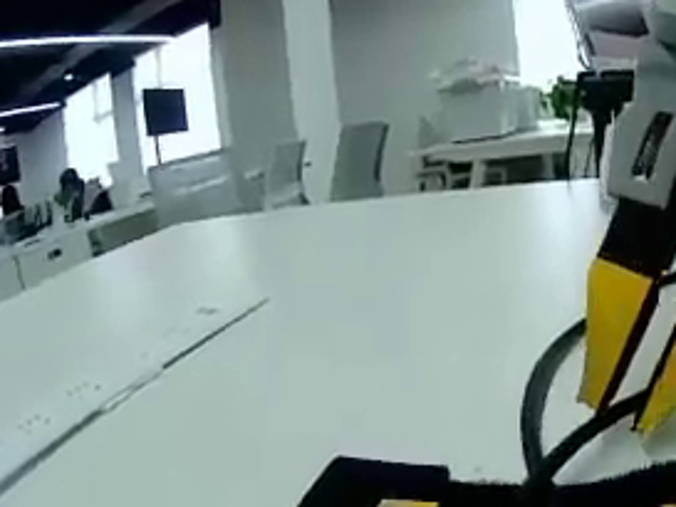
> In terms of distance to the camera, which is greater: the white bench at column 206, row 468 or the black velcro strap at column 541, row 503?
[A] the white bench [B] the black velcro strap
A
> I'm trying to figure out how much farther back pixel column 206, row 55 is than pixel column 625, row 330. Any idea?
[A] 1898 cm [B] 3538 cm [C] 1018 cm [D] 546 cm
D
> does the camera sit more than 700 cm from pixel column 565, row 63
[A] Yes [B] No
B
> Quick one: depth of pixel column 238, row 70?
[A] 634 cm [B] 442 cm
B
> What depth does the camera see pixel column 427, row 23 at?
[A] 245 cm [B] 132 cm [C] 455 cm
C
